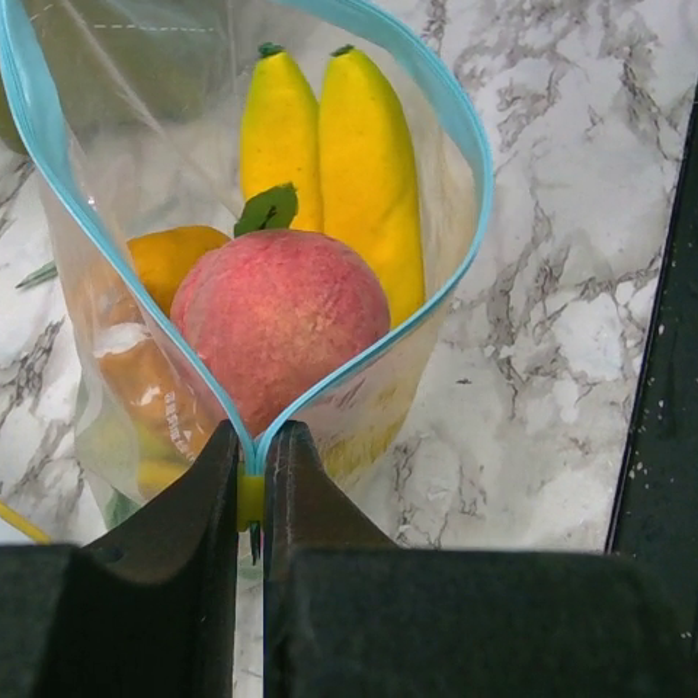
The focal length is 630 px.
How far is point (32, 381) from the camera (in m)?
0.437
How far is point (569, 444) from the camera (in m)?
0.348
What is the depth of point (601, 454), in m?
0.342
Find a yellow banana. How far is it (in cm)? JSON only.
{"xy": [279, 108], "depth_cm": 22.6}
